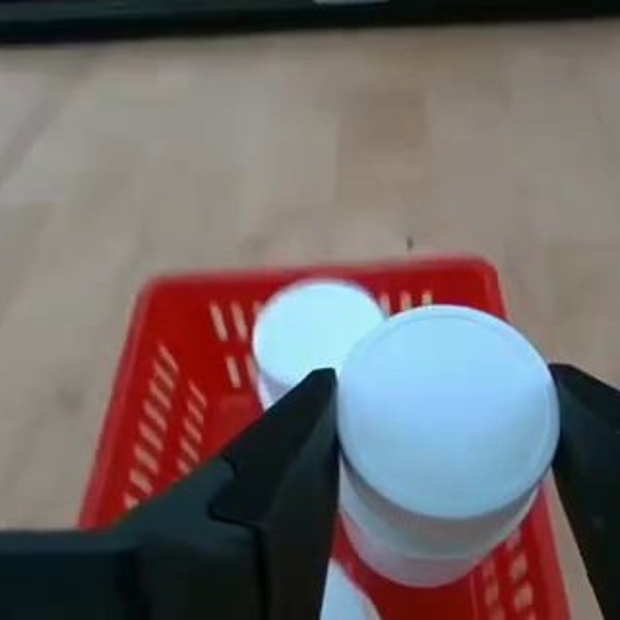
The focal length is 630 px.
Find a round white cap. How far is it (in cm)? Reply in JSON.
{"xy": [444, 400], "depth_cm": 9.6}
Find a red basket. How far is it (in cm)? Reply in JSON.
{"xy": [183, 405], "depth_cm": 19.5}
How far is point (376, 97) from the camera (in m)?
0.315
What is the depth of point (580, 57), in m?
0.327
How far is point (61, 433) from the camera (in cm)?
21.2
